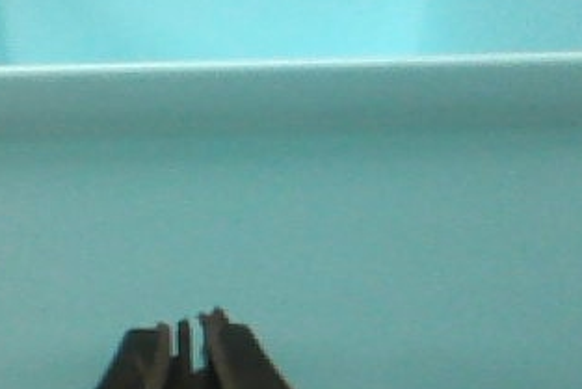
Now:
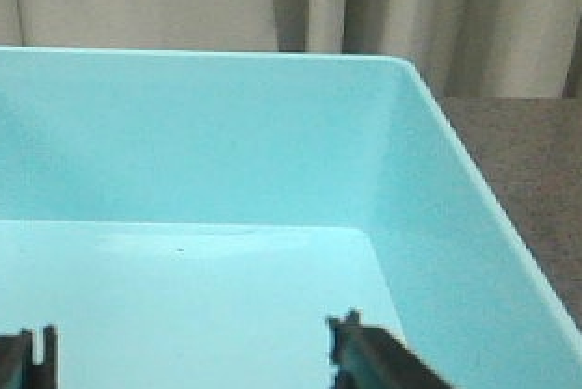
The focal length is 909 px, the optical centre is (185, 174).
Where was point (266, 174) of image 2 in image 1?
[304, 6]
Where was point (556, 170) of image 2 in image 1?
out of view
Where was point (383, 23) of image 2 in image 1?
out of view
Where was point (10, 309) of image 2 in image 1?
hidden
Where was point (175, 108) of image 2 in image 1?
out of view
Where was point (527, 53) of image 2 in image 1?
out of view
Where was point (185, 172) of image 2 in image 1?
[219, 8]
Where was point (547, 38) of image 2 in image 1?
out of view
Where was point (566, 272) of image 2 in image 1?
out of view
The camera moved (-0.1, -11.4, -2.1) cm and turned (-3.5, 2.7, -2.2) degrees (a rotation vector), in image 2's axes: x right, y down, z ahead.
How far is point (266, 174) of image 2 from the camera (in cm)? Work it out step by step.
Match in image 1: (304, 6)
Lens distortion: small
Corrected for the turn = (304, 6) rotated by (3.5, -2.7, 2.2) degrees = (269, -47)
Shift in y = -47 - 174 = -221 px
Pixels from centre = -47 - 174 = -221 px
Depth = (focal length * move down - pixels from centre * move ahead) / shift = (909 * (-11.4) - (-221) * (-2.1)) / (-221) = (-10362.6 - 464.1) / (-221) = -10826.7 / (-221) = 49.0 cm
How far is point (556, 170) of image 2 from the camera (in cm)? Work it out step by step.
Match in image 1: out of view, so can't triangulate
Depth ≈ 58.8 cm
